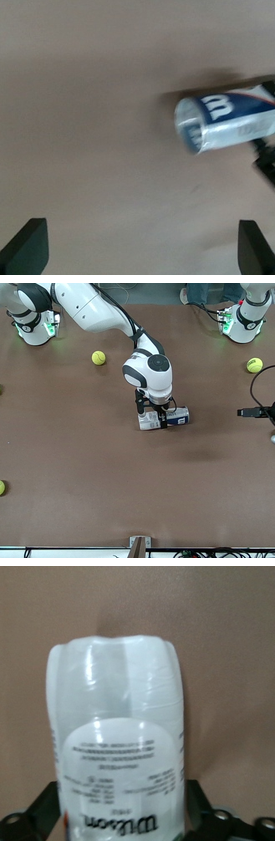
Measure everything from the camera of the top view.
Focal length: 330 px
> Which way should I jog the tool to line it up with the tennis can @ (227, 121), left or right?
right
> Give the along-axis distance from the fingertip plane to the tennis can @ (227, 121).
224 millimetres
